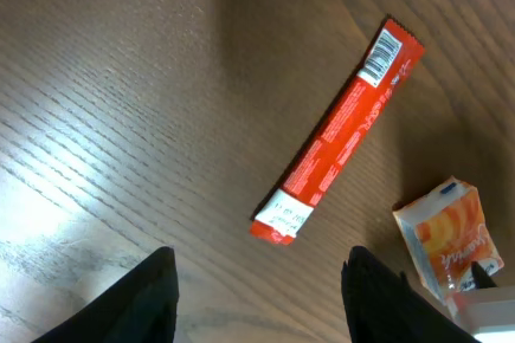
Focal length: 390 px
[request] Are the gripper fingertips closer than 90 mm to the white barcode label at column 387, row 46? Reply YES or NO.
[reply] NO.
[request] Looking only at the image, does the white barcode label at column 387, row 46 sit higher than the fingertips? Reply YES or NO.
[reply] YES.
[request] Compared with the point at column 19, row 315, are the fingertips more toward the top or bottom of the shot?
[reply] Top.
